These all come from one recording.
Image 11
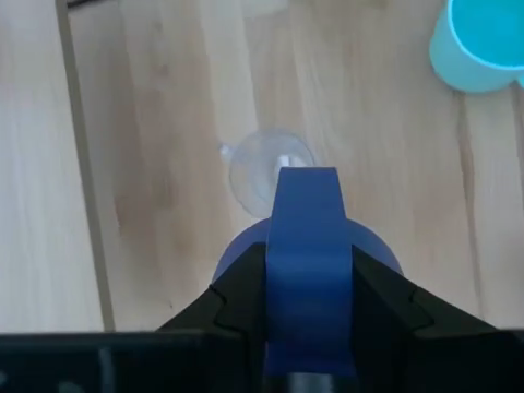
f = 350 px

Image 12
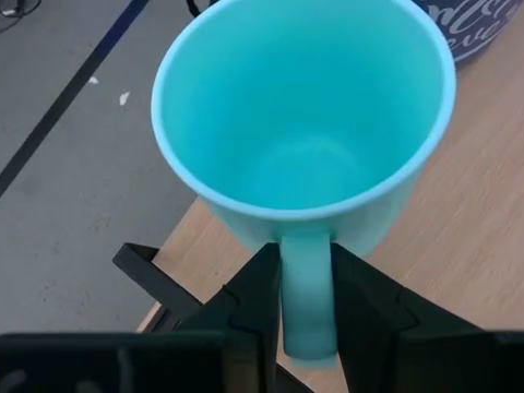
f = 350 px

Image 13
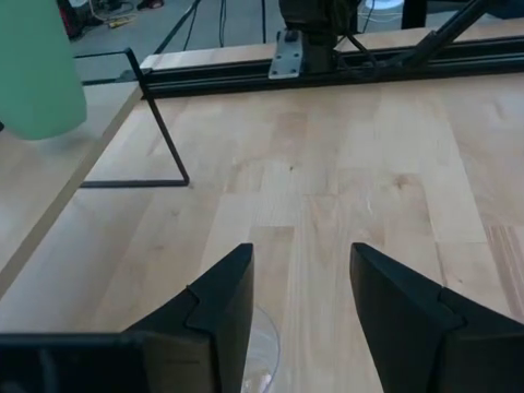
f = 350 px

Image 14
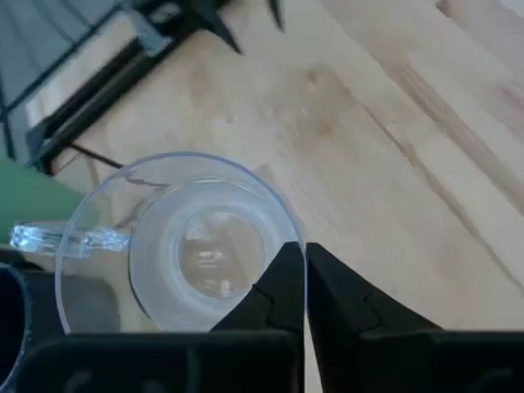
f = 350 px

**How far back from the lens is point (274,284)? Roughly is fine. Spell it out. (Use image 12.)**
Seventy-nine millimetres.

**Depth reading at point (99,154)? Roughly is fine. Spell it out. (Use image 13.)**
Three hundred three millimetres.

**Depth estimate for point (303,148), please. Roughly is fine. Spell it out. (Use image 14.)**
Four hundred fifty-four millimetres.

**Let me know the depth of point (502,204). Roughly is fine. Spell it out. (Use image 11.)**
Three hundred fourteen millimetres.

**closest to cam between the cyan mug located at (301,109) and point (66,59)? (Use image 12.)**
The cyan mug located at (301,109).

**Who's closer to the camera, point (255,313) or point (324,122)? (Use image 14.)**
Point (255,313).

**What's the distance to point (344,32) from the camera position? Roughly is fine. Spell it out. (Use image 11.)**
Three hundred forty-three millimetres.

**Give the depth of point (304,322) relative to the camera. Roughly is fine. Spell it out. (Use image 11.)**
Eighty-eight millimetres.

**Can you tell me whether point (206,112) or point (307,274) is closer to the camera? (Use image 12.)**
Point (307,274).

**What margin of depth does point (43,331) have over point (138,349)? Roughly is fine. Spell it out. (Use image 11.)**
Two hundred forty-two millimetres.

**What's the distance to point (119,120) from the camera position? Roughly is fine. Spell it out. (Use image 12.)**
One thousand three hundred forty-three millimetres.

